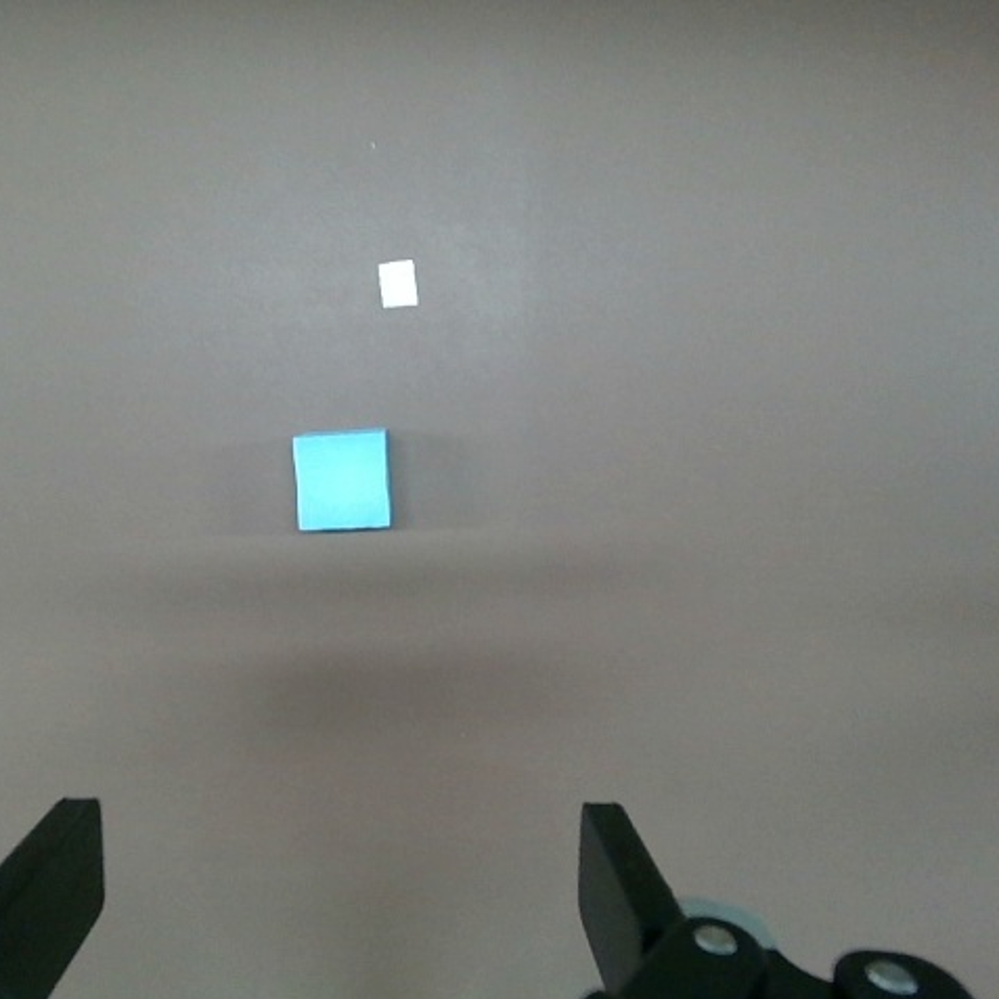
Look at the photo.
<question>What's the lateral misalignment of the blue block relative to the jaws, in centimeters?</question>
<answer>Left by 2.4 centimetres</answer>
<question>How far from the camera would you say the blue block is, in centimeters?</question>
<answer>53.8 centimetres</answer>
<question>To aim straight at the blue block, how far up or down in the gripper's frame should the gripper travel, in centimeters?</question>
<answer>Up by 5.1 centimetres</answer>
